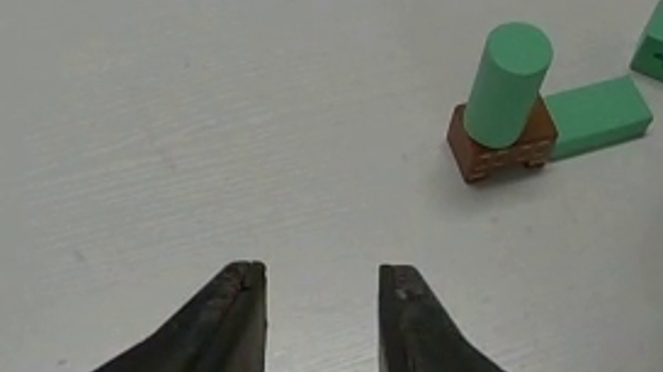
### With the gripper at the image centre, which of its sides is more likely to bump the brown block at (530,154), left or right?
right

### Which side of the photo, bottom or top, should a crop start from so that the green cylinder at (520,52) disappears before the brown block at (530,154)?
top

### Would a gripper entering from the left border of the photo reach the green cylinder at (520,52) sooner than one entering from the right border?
no

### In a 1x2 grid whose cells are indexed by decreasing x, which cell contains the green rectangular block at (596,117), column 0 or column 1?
column 0

